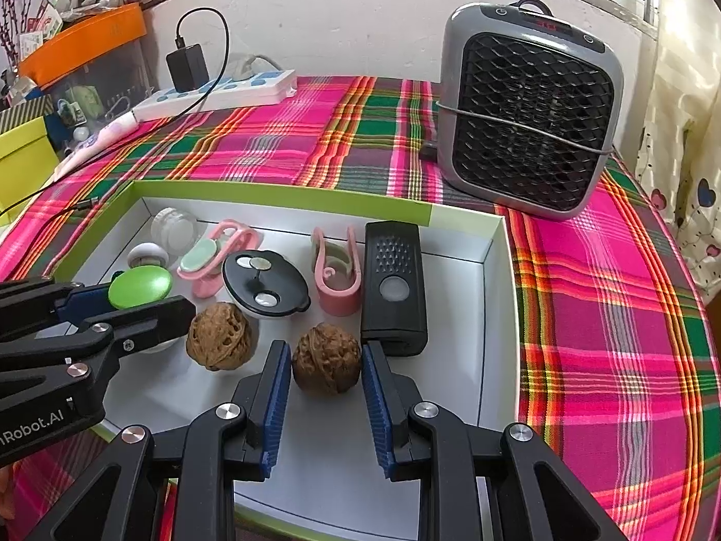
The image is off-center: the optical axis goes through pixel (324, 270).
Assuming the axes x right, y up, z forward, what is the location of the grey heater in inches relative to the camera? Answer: (4.4, 3.8, 4.9)
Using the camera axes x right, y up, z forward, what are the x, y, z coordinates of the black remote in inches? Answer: (1.1, -0.8, 4.8)
